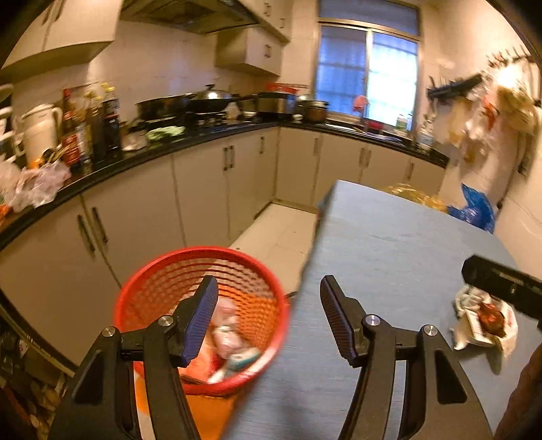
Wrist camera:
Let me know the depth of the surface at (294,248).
Approximately 146.2 cm.
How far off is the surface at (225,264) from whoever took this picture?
Approximately 29.6 cm.
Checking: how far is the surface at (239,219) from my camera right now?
Approximately 144.0 cm.
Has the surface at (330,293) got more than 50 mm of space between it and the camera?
Yes.
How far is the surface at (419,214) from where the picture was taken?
Approximately 46.9 cm.
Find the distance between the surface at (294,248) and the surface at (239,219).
Approximately 43.6 cm.
